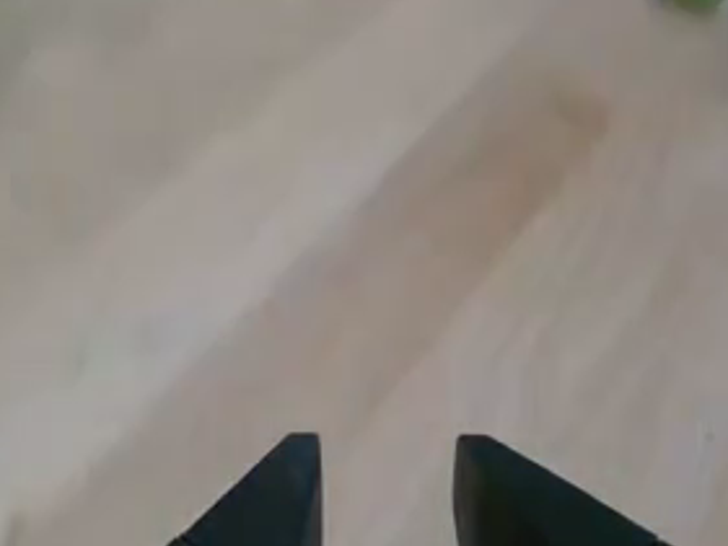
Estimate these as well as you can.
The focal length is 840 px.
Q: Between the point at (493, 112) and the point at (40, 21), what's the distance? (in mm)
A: approximately 162 mm
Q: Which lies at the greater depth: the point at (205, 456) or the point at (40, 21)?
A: the point at (40, 21)
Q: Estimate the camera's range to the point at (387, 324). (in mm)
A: approximately 254 mm
